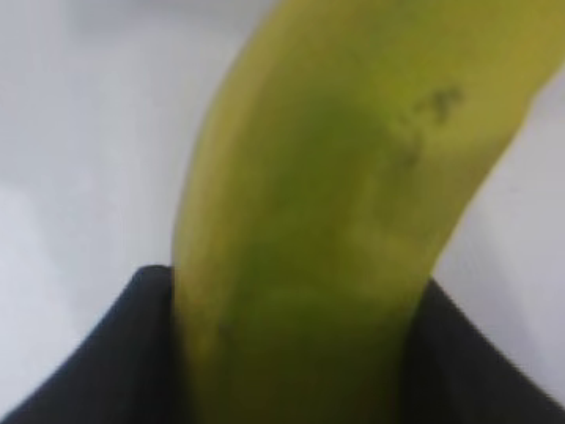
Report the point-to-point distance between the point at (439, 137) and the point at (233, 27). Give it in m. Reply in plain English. approx 0.070 m
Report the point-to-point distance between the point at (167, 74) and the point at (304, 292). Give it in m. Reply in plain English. approx 0.073 m
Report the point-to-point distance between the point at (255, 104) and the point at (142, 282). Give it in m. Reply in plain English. approx 0.039 m
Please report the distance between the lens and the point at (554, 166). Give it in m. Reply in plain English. Depth: 0.164 m.
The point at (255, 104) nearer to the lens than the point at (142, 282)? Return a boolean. True
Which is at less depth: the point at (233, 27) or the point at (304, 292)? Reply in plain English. The point at (304, 292) is in front.
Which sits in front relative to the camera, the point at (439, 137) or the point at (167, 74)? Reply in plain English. I'd say the point at (439, 137).
